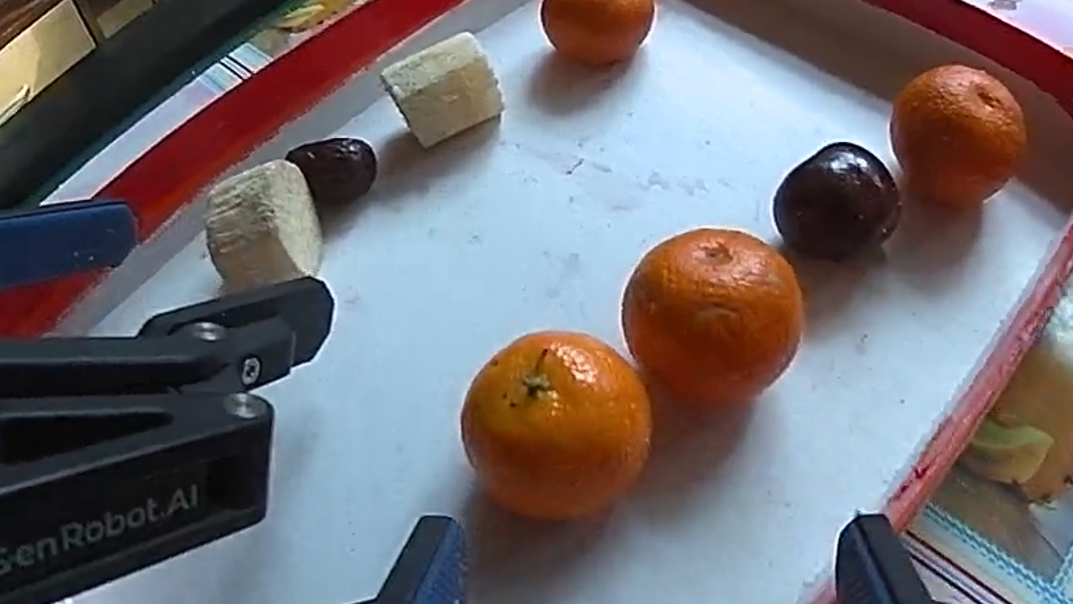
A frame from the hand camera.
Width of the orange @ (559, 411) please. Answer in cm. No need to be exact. 4
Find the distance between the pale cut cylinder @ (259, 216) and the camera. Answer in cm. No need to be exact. 18
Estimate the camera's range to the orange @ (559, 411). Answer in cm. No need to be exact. 14
